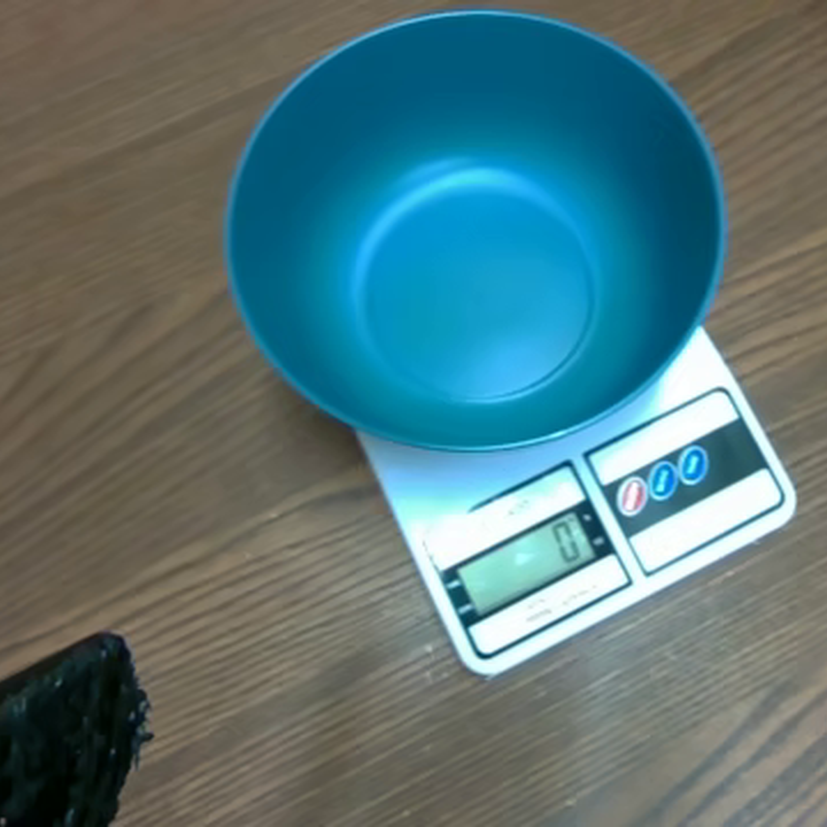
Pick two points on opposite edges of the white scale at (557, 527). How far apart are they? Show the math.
Physical size ≈ 15.3 cm
Opposite edges: (416, 560), (748, 403)
Size in pixels = √((748 − 416)² + (560 − 403)²) = 367 px
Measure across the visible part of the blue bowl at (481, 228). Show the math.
Physical size ≈ 16.6 cm
Opposite edges: (228, 230), (724, 230)
Size in pixels = 724 − 228 = 496 px
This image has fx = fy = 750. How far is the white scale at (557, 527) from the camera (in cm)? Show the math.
Distance from the camera = focal length × physical size ÷ size in pixels = 750 × 15.3 ÷ 367 = 31.3 cm
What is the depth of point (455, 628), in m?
0.292
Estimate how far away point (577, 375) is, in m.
0.297
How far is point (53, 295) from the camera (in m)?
0.354
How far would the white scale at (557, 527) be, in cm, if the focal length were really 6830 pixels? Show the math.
Distance from the camera = focal length × physical size ÷ size in pixels = 6830 × 15.3 ÷ 367 = 284.7 cm
